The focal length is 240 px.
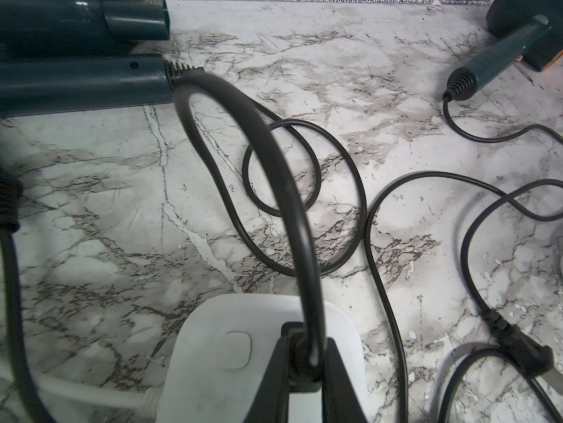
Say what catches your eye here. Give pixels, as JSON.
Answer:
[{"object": "black plug", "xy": [301, 338]}]

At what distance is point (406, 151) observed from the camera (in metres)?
0.215

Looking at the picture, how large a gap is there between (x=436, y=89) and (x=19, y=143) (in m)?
0.373

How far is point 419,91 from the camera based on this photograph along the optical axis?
0.251 metres

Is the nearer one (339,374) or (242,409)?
(339,374)

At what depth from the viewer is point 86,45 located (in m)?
0.187

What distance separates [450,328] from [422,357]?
0.030 metres

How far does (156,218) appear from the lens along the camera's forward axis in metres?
0.166

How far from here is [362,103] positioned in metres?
0.233

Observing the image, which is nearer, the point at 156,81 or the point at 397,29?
the point at 156,81

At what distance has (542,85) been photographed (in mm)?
286

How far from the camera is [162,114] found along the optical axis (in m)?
0.201

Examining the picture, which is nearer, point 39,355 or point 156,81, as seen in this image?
point 39,355

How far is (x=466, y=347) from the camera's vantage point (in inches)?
5.95

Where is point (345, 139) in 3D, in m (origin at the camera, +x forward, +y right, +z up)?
(0.212, 0.059, 0.061)

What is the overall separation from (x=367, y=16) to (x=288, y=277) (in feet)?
1.064

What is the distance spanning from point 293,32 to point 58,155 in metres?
0.241

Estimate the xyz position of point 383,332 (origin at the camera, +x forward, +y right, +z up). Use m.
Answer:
(0.150, 0.068, -0.075)
